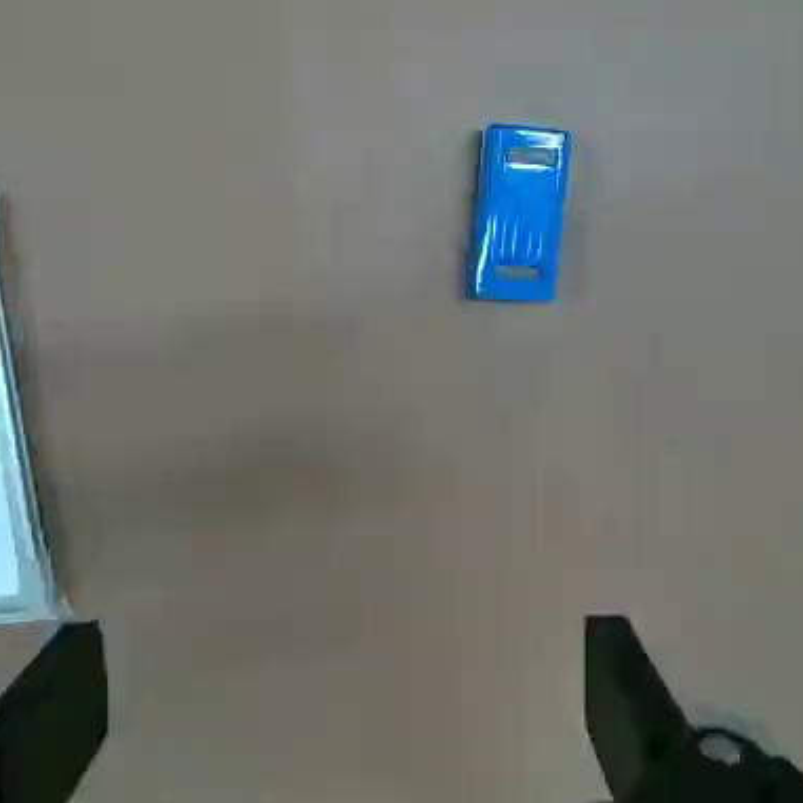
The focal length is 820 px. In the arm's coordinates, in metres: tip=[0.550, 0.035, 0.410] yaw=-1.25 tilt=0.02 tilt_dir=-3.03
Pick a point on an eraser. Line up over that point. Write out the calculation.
Eraser: pixel (521, 209)
Going straight down, the gripper lands at: (388, 337)
Gap right in the picture: about 0.084 m
Gap up in the picture: about 0.084 m
Picture right, in the arm's axes = (cos(yaw), sin(yaw)) = (cos(-1.25), sin(-1.25)) = (0.315, -0.949)
Picture up, in the arm's axes = (-sin(yaw), cos(yaw)) = (0.949, 0.315)
Move = gap right * picture right + gap up * picture up = 0.084 * (0.315, -0.949) + 0.084 * (0.949, 0.315) = (0.106, -0.053) m
New position = tip + move = (0.550, 0.035) + (0.106, -0.053) = (0.656, -0.018) m
Length of the move = sqrt(0.106^2 + (-0.053)^2) = 0.119 m
Lined up before the move (within 0.02 m)? 0.119 >= 0.02, so no
